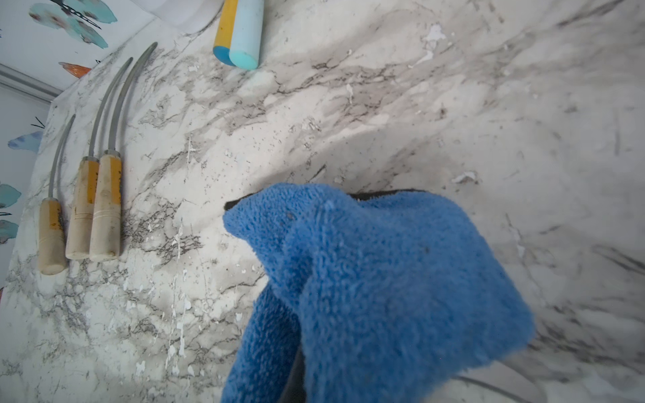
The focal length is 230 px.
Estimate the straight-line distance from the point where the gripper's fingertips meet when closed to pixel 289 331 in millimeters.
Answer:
15

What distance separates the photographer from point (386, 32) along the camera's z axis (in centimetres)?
16.1

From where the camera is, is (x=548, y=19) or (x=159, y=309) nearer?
(x=548, y=19)

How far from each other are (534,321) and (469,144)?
3.33 inches

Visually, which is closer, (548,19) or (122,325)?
(548,19)

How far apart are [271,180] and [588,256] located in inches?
7.19

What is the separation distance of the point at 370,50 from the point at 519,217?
137 mm

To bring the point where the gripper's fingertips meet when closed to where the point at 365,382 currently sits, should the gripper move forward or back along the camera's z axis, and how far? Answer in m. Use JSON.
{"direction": "back", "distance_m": 0.042}

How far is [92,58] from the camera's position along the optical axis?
0.456 meters

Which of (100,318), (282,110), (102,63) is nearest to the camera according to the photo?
(282,110)

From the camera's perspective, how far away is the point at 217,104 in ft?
0.763

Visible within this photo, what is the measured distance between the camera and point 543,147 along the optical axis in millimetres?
111

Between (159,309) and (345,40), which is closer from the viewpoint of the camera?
(345,40)

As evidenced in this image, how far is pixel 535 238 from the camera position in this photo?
0.347ft

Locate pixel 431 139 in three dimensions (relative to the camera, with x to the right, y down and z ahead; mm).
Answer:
(64, -34, 134)

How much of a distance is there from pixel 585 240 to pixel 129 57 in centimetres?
54.5

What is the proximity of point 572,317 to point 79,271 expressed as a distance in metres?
0.478

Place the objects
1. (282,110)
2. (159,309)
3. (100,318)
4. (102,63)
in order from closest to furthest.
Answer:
(282,110)
(159,309)
(100,318)
(102,63)

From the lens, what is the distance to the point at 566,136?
108 millimetres

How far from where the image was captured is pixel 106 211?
0.851 feet

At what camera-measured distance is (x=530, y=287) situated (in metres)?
0.104

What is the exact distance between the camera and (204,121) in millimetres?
237

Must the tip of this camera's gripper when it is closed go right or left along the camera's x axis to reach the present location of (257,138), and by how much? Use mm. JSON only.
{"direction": "left", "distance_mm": 59}

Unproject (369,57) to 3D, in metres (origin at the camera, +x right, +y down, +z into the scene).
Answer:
(0.033, -0.097, 0.163)

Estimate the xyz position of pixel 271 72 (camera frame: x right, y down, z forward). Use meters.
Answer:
(-0.048, -0.109, 0.206)

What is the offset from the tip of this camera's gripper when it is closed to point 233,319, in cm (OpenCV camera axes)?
(-7.0, 3.5, 7.8)

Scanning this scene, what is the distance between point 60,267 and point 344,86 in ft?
1.420
